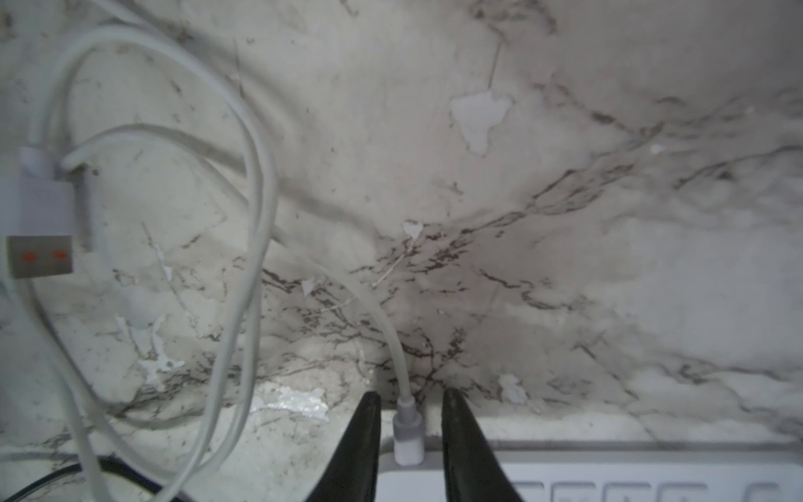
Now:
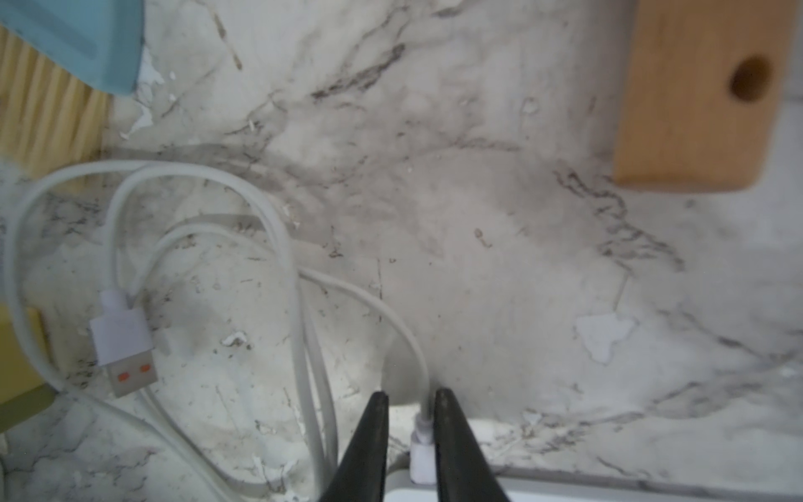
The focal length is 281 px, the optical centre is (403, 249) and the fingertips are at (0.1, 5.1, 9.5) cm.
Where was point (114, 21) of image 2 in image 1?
out of view
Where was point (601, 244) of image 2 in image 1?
[472, 5]
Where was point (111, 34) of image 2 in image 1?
out of view
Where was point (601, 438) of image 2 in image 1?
[484, 245]
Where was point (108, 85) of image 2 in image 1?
out of view
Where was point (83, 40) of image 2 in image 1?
out of view
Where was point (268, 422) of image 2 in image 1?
[128, 270]
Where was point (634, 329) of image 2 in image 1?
[510, 110]
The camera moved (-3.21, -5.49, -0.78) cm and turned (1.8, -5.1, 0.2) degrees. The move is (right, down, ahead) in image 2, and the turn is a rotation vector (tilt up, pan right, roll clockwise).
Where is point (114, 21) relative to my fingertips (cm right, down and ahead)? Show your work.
In image 1: out of view, so can't triangulate
Estimated depth ≈ 8.3 cm
Right of the camera ≈ -8.5 cm
Down from the camera ≈ -6.2 cm
Offset = (right, down, depth) − fingertips = (-8.5, -6.2, 8.3) − (0.1, 5.1, 9.5) = (-8.6, -11.3, -1.2) cm
Would closing now pinch that exact spot? no
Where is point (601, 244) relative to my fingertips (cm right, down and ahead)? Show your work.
In image 1: (472, 5)
Lens distortion: small
With the camera's turn undone = (472, 5) rotated by (-1.8, 5.1, -0.2) degrees = (496, 14)
Disparity in y = 14 − 244 = -230 px
Pixels from centre = 14 − 249 = -235 px
Depth = (focal length × move down − pixels from centre × move ahead) / disparity = (281 × (-5.49) − (-235) × (-0.78)) / (-230) = (-1542.69 − 183.3) / (-230) = -1725.99 / (-230) = 7.5 cm
Right of the camera = (x − centre x) × depth / focal length = (601 − 403) × 7.5 / 281 = 5.3 cm
Down from the camera = (y − centre y) × depth / focal length = (244 − 249) × 7.5 / 281 = -0.1 cm
Offset = (right, down, depth) − fingertips = (5.3, -0.1, 7.5) − (0.1, 5.1, 9.5) = (5.2, -5.2, -2.0) cm
Would closing now pinch that exact spot? no
